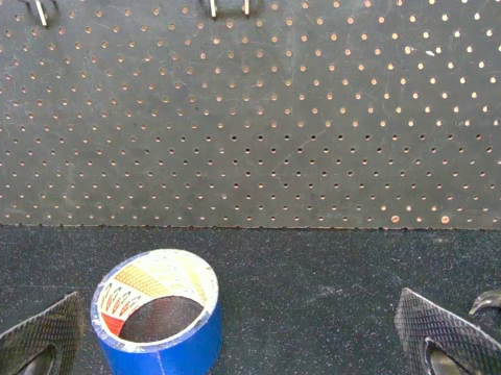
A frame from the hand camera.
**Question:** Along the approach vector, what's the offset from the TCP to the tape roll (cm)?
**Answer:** 14.0

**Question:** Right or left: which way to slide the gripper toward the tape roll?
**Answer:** left

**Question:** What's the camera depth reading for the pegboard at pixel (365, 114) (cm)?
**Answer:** 31.6

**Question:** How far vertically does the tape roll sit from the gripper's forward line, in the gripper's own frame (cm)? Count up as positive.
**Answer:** -15.1

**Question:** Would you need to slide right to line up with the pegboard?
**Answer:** yes

